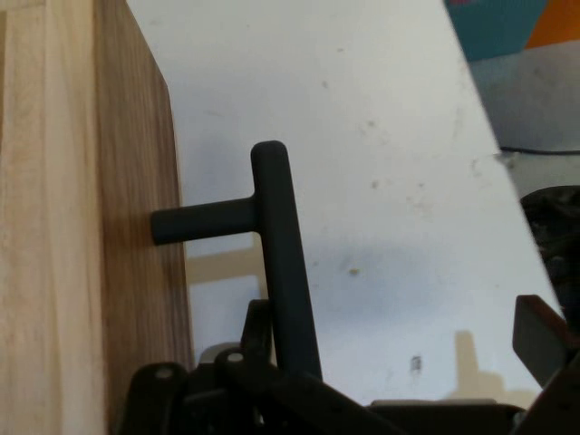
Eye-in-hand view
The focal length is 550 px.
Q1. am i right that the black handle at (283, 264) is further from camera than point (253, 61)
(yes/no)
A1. No

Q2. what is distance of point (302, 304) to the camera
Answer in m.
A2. Roughly 0.181 m.

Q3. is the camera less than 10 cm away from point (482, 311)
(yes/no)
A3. No

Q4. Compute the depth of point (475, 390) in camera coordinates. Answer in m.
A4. Approximately 0.247 m.

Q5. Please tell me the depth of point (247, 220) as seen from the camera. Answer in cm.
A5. Close to 20.4 cm.

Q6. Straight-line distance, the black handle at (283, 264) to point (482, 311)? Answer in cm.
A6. It comes to 12.1 cm.

